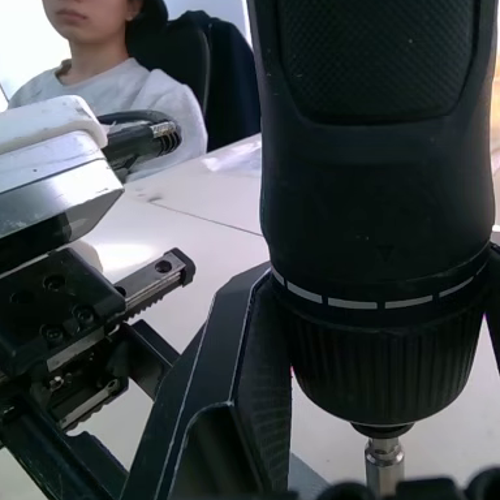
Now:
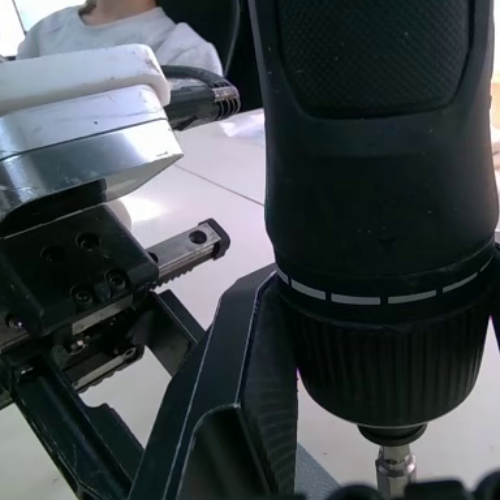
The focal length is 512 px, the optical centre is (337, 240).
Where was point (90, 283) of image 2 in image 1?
[59, 320]
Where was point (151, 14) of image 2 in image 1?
[125, 66]
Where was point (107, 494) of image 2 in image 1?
out of view
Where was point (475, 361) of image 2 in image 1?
on the gripper
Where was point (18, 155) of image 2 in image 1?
out of view
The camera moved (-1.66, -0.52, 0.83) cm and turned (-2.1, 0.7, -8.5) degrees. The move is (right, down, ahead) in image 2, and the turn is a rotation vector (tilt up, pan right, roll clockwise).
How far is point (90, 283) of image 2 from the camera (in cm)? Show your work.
Same point in image 1: (59, 320)
Lens distortion: small
Corrected for the turn = (59, 320) rotated by (2.1, -0.7, 8.5) degrees = (44, 259)
Disparity in x = 44 - 90 = -46 px
Pixels from centre = 44 - 337 = -293 px
Depth = (focal length · move right - pixels from centre · move ahead) / disparity = (512 · (-1.66) - (-293) · 0.83) / (-46) = (-849.92 - (-243.19)) / (-46) = -606.73 / (-46) = 13.2 cm
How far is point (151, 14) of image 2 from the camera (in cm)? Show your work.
Same point in image 1: (125, 66)
Lens distortion: small
Corrected for the turn = (125, 66) rotated by (2.1, -0.7, 8.5) degrees = (145, 13)
Disparity in x = 145 - 151 = -6 px, too small to triangulate
Depth ≈ 99.9 cm
